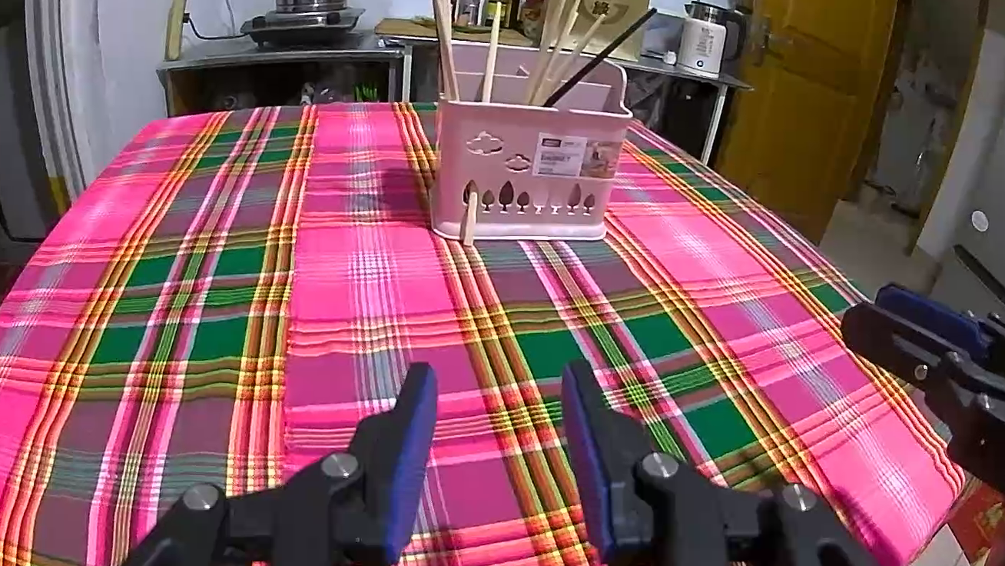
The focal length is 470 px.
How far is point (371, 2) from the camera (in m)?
1.471
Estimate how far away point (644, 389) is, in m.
0.256
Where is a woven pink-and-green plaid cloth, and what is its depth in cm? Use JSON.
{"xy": [244, 288], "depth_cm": 28.5}
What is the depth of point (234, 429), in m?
0.196
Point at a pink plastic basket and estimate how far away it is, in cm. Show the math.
Pixel: (539, 167)
Endpoints: (438, 139), (618, 153)
Span in the image = √((618 - 438)² + (153 - 139)²) = 181 px
Physical span ≈ 13.9 cm
Depth = focal length · physical span / span in the image = 470 · 13.9 / 181 = 36.1 cm
